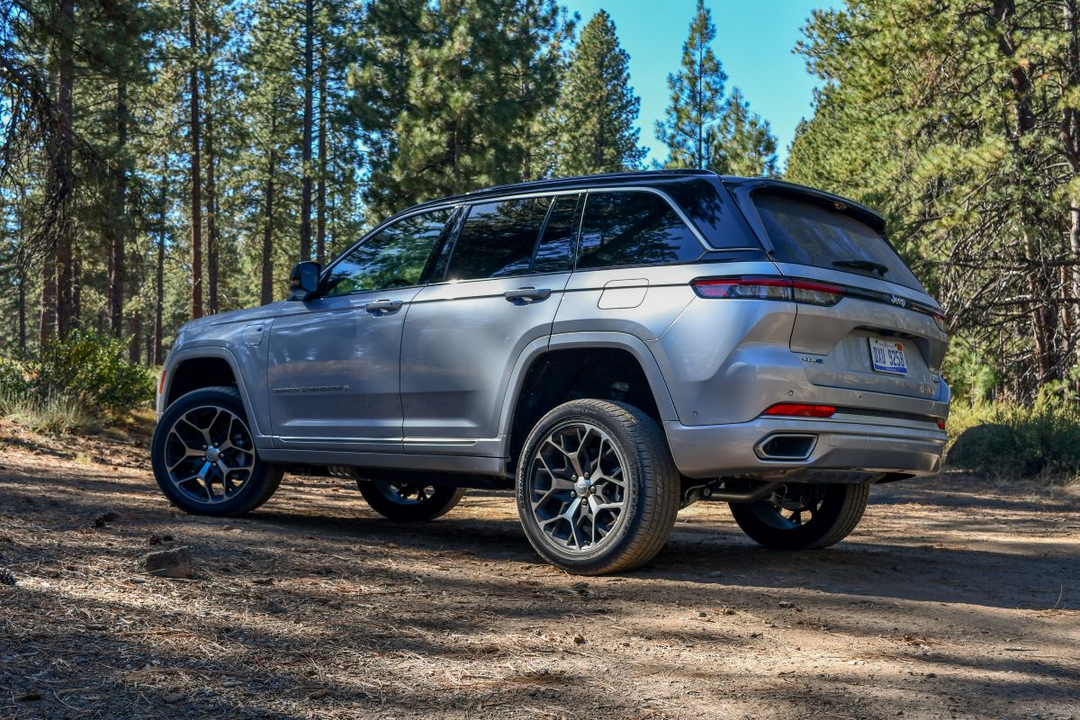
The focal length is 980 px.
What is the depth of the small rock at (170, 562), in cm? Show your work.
Endpoints: (144, 562), (190, 562)
Physical size ≈ 19.9 cm
Apparent size = 190 − 144 = 46 px
Depth = focal length × physical size ÷ apparent size = 980 × 19.9 ÷ 46 = 424.0 cm
